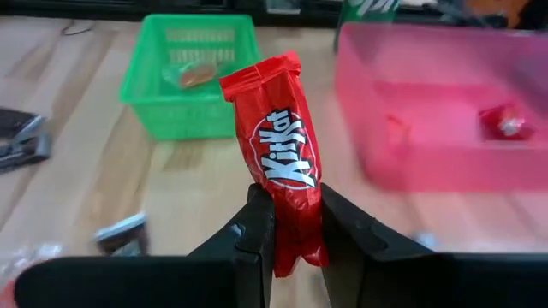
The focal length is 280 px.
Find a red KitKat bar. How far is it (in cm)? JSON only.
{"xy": [278, 128], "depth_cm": 9.4}
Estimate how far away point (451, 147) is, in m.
0.191
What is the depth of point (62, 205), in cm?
20.2
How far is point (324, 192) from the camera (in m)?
0.095
